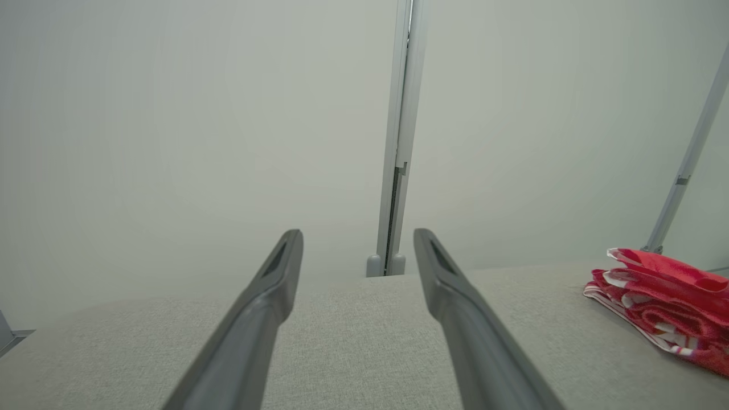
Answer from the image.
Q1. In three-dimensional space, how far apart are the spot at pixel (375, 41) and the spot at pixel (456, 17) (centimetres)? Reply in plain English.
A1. About 19.6 cm apart.

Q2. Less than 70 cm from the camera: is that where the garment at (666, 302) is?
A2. Yep

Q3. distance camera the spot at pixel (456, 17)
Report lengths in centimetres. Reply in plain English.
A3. Depth: 61.5 cm.

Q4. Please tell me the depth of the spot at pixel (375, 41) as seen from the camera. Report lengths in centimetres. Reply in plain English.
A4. I'd say 60.0 cm.

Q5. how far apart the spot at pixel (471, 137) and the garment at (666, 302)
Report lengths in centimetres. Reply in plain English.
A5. My estimate is 51.8 cm.

